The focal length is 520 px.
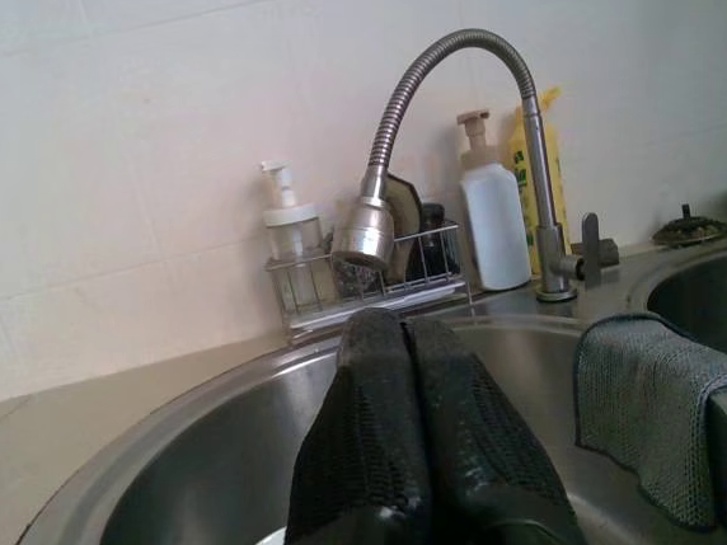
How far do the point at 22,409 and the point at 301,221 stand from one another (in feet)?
1.066

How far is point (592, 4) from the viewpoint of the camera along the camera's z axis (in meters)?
0.568

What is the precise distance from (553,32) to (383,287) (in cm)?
32.9

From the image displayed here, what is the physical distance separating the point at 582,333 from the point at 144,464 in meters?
0.332

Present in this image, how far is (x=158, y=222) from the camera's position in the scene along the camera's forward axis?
55.3 cm

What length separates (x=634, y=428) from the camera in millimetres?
356

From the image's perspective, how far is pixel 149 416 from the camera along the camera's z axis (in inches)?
16.64

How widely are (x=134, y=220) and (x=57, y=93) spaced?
139mm

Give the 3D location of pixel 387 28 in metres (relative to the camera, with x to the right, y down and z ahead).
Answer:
(0.024, -0.251, 0.551)

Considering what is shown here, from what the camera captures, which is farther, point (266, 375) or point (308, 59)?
point (308, 59)

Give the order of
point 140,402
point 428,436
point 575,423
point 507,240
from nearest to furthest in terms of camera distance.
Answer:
point 428,436 → point 575,423 → point 140,402 → point 507,240

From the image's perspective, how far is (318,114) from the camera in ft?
1.826

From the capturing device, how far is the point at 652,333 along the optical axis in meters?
0.367

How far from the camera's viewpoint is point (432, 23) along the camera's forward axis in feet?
1.819

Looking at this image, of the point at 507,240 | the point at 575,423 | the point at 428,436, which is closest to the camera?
the point at 428,436

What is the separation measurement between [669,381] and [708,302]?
0.806 ft

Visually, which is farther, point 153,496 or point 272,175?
point 272,175

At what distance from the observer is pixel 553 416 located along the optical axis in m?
0.435

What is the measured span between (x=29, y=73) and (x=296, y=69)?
0.256m

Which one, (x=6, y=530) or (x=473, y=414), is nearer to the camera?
(x=473, y=414)

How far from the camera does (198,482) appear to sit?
0.385 metres

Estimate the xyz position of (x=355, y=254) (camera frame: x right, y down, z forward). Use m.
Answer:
(-0.005, -0.011, 0.324)

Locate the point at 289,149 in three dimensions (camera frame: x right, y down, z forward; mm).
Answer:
(-77, -128, 558)
